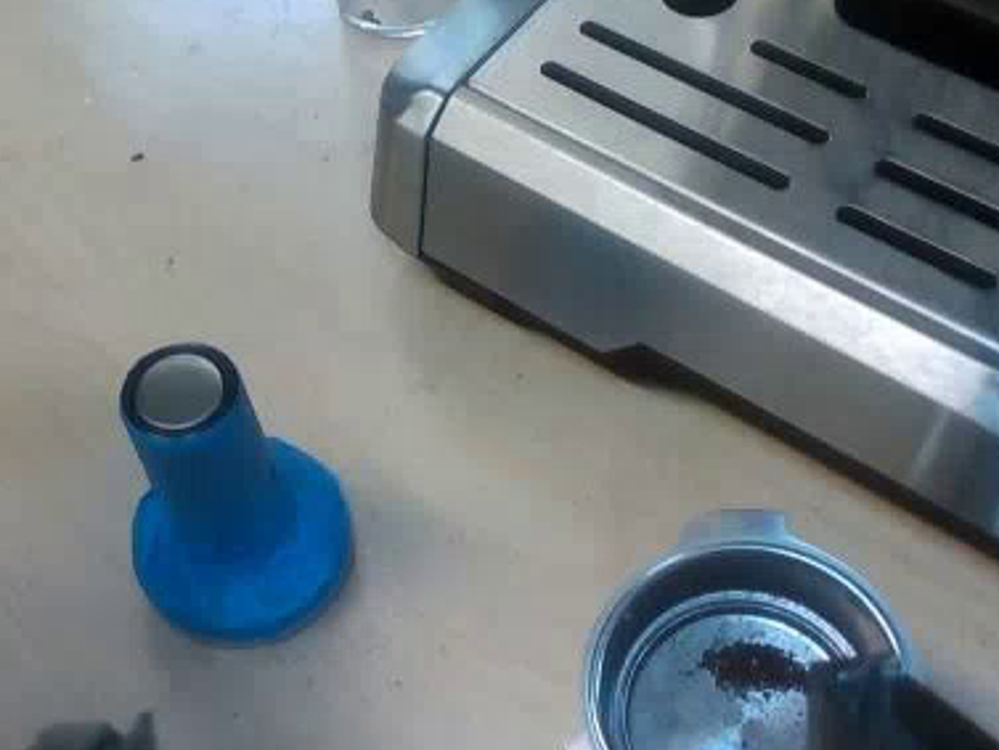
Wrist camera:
the blue tamper breadth: 5 centimeters
camera-to-blue tamper distance: 34 centimeters
